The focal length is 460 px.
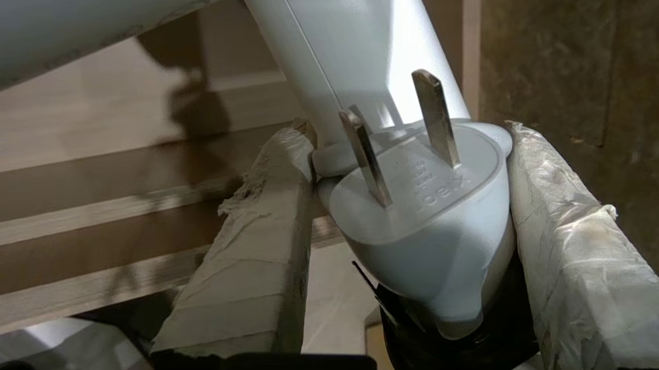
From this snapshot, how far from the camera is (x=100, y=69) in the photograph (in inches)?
18.28

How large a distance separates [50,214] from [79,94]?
16.2 cm

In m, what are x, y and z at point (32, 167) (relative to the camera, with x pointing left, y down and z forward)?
(0.279, -0.017, 0.458)

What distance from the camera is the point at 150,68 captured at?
0.476 meters

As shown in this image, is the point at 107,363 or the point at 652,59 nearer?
the point at 652,59

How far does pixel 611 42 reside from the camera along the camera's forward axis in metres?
0.387

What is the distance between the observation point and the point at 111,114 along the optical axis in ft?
1.560

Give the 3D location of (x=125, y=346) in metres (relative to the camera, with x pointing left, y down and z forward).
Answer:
(0.241, 0.191, 0.578)

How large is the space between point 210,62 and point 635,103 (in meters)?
0.416

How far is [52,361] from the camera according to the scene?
0.539 m

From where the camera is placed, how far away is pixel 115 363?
0.574 m

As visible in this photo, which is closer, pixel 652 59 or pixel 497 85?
pixel 652 59

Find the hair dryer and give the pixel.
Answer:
(342, 28)

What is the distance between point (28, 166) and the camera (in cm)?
46.3

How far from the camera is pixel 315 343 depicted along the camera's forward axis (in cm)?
95.5

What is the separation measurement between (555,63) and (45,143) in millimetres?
519

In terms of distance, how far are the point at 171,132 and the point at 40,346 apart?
0.903 ft

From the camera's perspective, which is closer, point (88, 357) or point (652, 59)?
point (652, 59)
